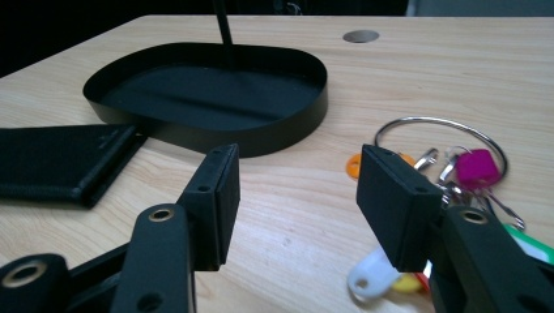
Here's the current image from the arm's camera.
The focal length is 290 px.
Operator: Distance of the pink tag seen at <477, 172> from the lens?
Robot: Maybe 175 millimetres.
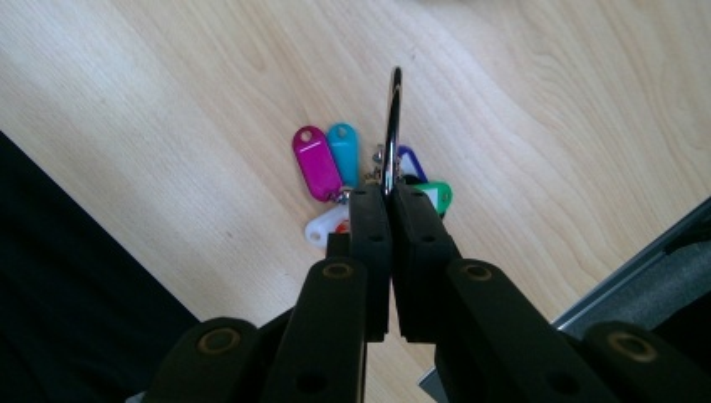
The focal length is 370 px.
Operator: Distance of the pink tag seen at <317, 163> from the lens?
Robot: Maybe 219 millimetres.
